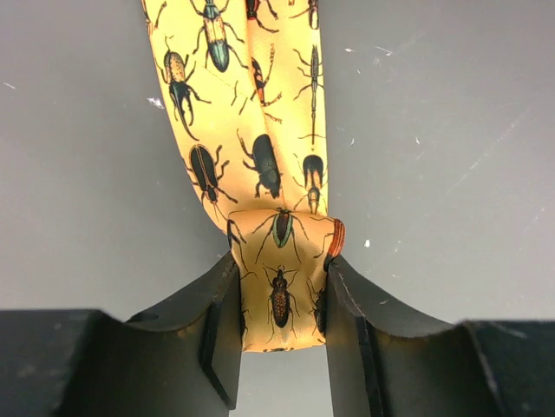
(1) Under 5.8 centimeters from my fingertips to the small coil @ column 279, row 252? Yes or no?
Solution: Yes
